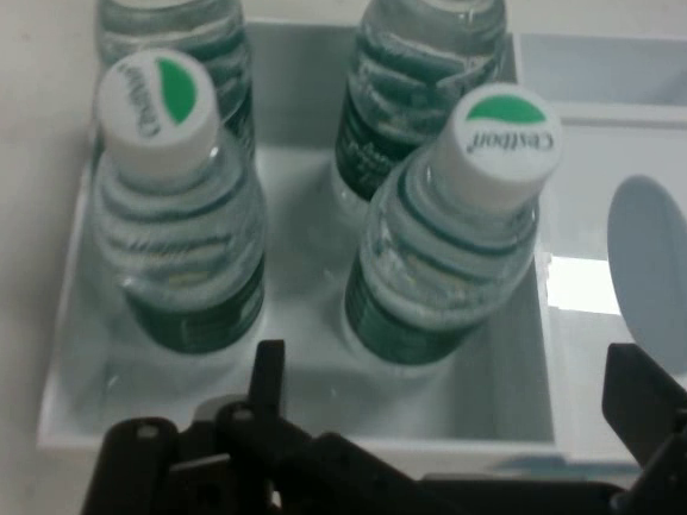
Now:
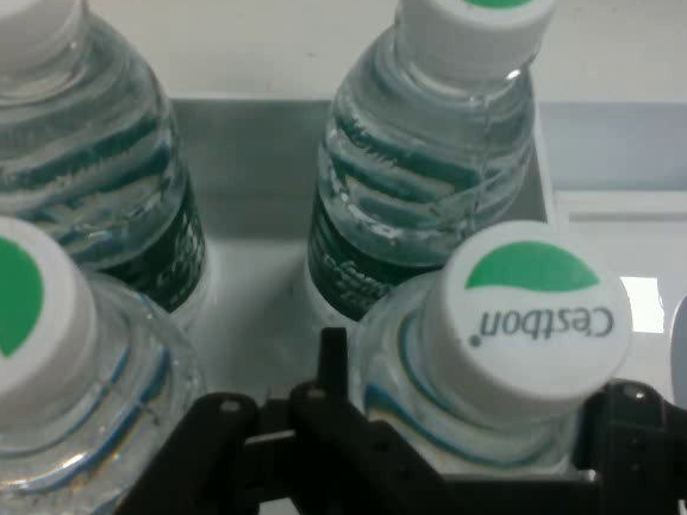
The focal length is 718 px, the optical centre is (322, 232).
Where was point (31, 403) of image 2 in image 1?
[185, 160]
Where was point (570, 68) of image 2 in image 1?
[558, 20]
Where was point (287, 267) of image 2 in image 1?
[317, 170]
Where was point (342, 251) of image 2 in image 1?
[364, 136]
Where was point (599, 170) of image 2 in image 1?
[572, 98]
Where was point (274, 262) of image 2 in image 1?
[307, 166]
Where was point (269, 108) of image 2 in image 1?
[311, 33]
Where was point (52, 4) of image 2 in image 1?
out of view
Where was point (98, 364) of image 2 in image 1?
[217, 153]
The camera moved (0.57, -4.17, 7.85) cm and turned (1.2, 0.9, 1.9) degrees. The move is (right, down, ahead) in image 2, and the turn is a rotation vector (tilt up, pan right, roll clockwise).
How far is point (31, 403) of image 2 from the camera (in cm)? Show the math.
Match in image 1: (185, 160)
Lens distortion: small
Corrected for the turn = (185, 160) rotated by (-1.2, -0.9, -1.9) degrees = (171, 180)
Parallax in y = 180 - 403 = -223 px
Pixels from centre = 180 - 232 = -52 px
Depth = (focal length · move down - pixels from centre · move ahead) / parallax = (718 · (-4.17) - (-52) · 7.85) / (-223) = (-2994.06 - (-408.2)) / (-223) = -2585.86 / (-223) = 11.6 cm
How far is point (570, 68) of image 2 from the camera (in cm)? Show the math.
Match in image 1: (558, 20)
Lens distortion: small
Corrected for the turn = (558, 20) rotated by (-1.2, -0.9, -1.9) degrees = (537, 30)
Parallax in y = 30 - 68 = -38 px
Pixels from centre = 30 - 232 = -202 px
Depth = (focal length · move down - pixels from centre · move ahead) / parallax = (718 · (-4.17) - (-202) · 7.85) / (-38) = (-2994.06 - (-1585.7)) / (-38) = -1408.36 / (-38) = 37.1 cm
